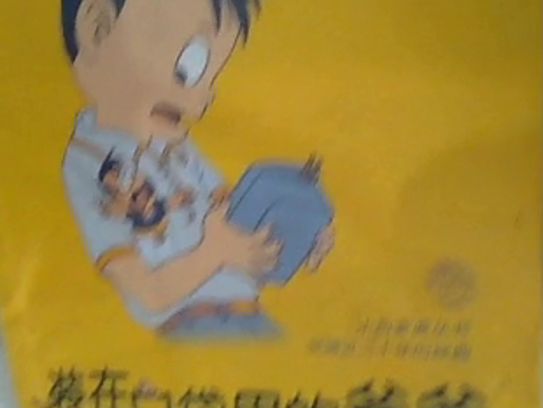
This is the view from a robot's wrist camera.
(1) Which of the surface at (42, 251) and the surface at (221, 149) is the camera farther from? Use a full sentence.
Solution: From the camera's viewpoint, the farther of the surface at (42, 251) and the surface at (221, 149) is the surface at (42, 251).
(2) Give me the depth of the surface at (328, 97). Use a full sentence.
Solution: The depth of the surface at (328, 97) is 13.3 centimetres.
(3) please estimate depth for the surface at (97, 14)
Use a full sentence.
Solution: The depth of the surface at (97, 14) is 14.9 centimetres.
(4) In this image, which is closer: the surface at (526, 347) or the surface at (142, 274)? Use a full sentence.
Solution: The nearer to the camera, of the surface at (526, 347) and the surface at (142, 274), is the surface at (526, 347).
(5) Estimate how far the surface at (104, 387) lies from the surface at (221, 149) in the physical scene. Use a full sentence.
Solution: The Euclidean distance from the surface at (221, 149) to the surface at (104, 387) measures 8.1 centimetres.
